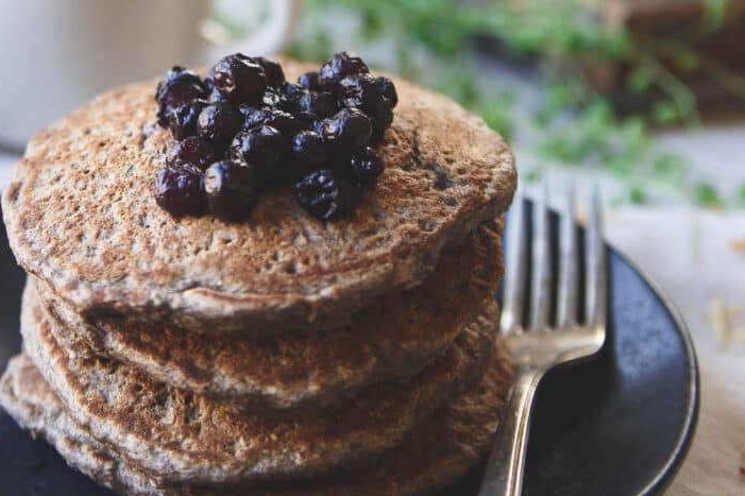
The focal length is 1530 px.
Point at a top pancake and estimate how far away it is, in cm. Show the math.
Position in the image: (259, 255)
Opposite edges: (6, 228), (507, 203)
Span in pixels = sqrt((507 - 6)**2 + (228 - 203)**2) = 502 px
Real span ~ 11.4 cm
Distance = focal length * real span / span in pixels = 1530 * 11.4 / 502 = 34.7 cm
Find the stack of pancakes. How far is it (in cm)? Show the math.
Position in the image: (260, 320)
Opposite edges: (20, 315), (495, 329)
Span in pixels = sqrt((495 - 20)**2 + (329 - 315)**2) = 475 px
Real span ~ 11.0 cm
Distance = focal length * real span / span in pixels = 1530 * 11.0 / 475 = 35.4 cm
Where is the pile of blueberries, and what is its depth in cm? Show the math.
Position in the image: (271, 135)
Opposite edges: (171, 153), (393, 118)
Span in pixels = sqrt((393 - 171)**2 + (153 - 118)**2) = 225 px
Real span ~ 5.2 cm
Distance = focal length * real span / span in pixels = 1530 * 5.2 / 225 = 35.4 cm
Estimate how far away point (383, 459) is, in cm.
36.5
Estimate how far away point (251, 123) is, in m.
0.353
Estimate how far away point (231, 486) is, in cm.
35.3
